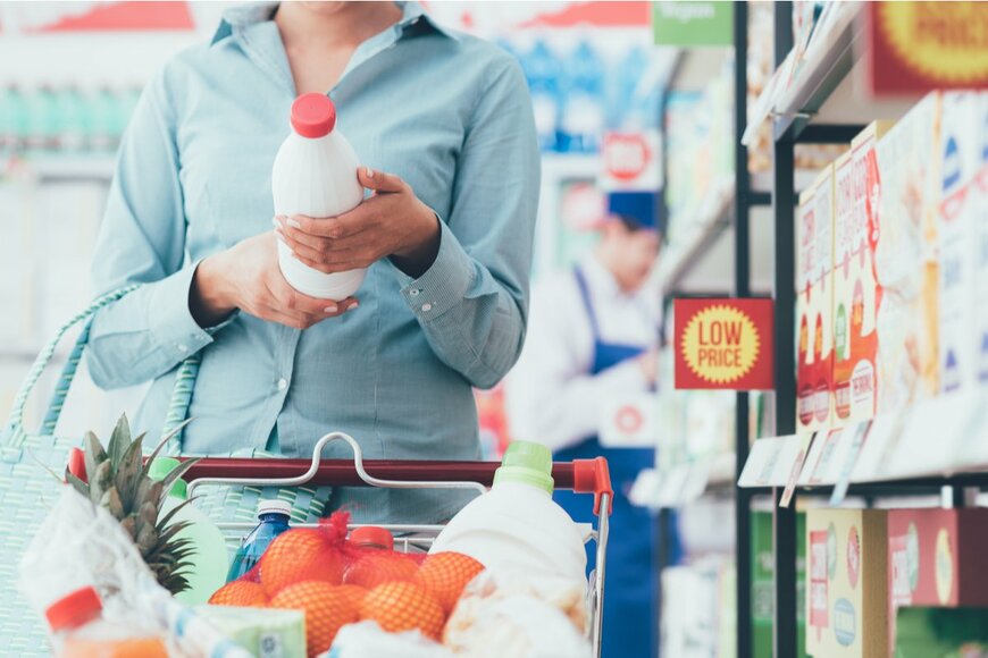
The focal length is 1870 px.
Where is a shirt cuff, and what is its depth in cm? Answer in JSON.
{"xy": [440, 279], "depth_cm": 198.6}
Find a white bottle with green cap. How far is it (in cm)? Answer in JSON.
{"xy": [519, 521], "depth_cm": 166.5}
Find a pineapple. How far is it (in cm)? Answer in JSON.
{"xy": [139, 502], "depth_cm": 169.5}
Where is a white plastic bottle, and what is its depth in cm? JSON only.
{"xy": [315, 188], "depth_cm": 177.7}
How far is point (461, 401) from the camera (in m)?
2.166
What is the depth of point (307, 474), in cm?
196.4
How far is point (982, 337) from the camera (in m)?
1.486
